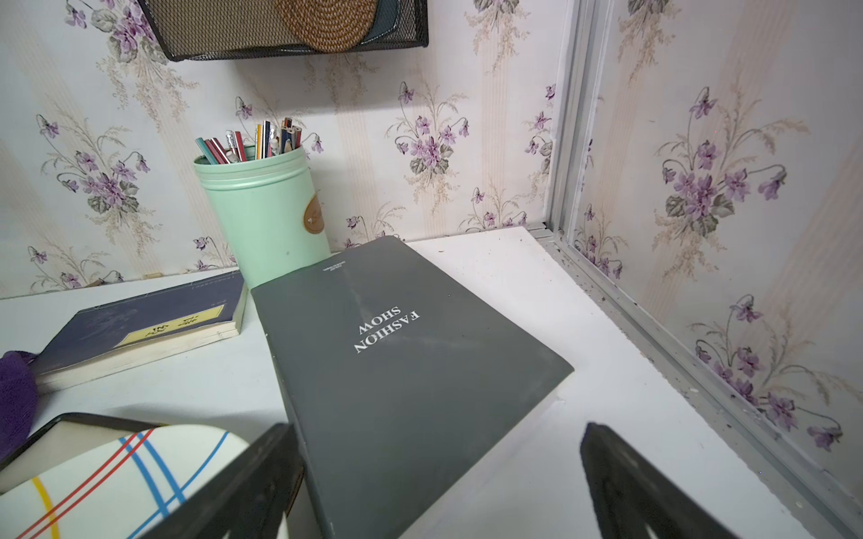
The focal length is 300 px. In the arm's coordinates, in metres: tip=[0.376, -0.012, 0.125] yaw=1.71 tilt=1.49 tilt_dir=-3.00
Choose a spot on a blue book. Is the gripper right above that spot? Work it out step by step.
Blue book: pixel (124, 333)
Going straight down, the gripper lands: below the picture
Offset right in the picture ~ -0.341 m
Offset up in the picture ~ 0.184 m
Picture right, in the arm's axes = (cos(yaw), sin(yaw)) = (cos(1.71), sin(1.71)) = (-0.139, 0.990)
Picture up, in the arm's axes = (-sin(yaw), cos(yaw)) = (-0.990, -0.139)
Move = offset right * picture right + offset up * picture up = -0.341 * (-0.139, 0.990) + 0.184 * (-0.990, -0.139) = (-0.135, -0.363) m
Goal = tip + move = (0.376, -0.012) + (-0.135, -0.363) = (0.241, -0.375) m
Length of the move = sqrt((-0.135)**2 + (-0.363)**2) = 0.387 m
Lined up (within 0.02 m)? 0.387 >= 0.02, so no
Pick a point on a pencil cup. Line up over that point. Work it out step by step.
Pencil cup: pixel (262, 195)
Going straight down, the gripper lands: below the picture
Offset right in the picture ~ -0.175 m
Offset up in the picture ~ 0.239 m
Picture right, in the arm's axes = (cos(yaw), sin(yaw)) = (cos(1.71), sin(1.71)) = (-0.139, 0.990)
Picture up, in the arm's axes = (-sin(yaw), cos(yaw)) = (-0.990, -0.139)
Move = offset right * picture right + offset up * picture up = -0.175 * (-0.139, 0.990) + 0.239 * (-0.990, -0.139) = (-0.212, -0.206) m
Goal = tip + move = (0.376, -0.012) + (-0.212, -0.206) = (0.164, -0.218) m
Length of the move = sqrt((-0.212)**2 + (-0.206)**2) = 0.296 m
Lined up already (within 0.02 m)? 0.296 >= 0.02, so no
